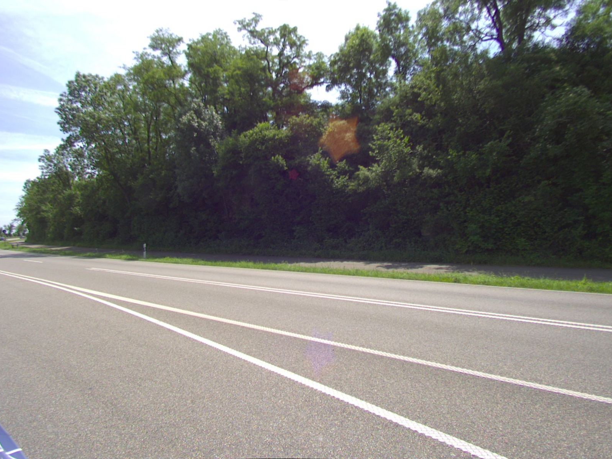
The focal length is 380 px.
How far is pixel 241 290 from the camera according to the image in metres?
10.1

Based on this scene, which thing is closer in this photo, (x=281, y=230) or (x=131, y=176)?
(x=281, y=230)

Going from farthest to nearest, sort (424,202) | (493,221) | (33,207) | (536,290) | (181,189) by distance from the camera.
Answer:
(33,207), (181,189), (424,202), (493,221), (536,290)

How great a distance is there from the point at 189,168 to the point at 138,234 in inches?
467

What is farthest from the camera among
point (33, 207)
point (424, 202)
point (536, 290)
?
point (33, 207)

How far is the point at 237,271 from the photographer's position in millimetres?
15564

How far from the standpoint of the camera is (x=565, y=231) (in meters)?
16.3

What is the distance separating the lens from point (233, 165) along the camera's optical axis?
2742cm

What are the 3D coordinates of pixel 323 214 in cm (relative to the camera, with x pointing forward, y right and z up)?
(2429, 104, 92)

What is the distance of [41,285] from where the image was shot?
38.2ft

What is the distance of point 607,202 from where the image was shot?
15.7 meters

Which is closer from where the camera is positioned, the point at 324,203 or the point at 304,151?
the point at 324,203

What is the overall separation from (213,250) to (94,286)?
1872cm

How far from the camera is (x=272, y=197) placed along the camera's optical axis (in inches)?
1025

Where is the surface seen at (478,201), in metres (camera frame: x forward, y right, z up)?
(18.55, 8.14, 1.27)

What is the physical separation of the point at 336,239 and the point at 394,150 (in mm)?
6371

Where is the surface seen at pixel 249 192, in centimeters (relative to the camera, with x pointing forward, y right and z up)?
(3242, -487, 309)

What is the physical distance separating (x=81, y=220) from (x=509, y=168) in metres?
57.2

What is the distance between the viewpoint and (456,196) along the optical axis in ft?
63.4

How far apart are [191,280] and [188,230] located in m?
22.4

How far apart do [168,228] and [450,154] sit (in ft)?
85.5

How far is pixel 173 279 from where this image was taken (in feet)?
42.4
